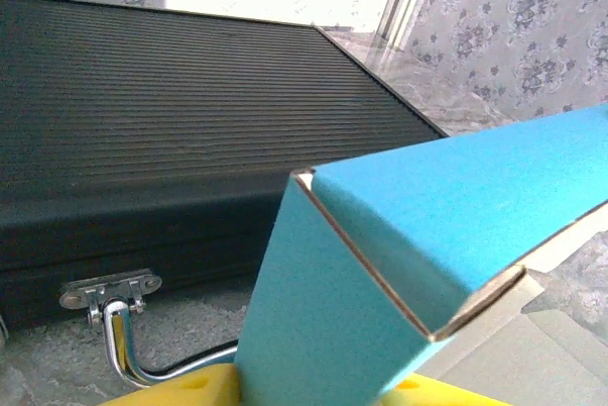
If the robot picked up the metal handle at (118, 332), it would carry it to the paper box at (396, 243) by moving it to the right in the frame.
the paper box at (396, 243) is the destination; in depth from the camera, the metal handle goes closer
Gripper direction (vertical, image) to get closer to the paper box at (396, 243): up.
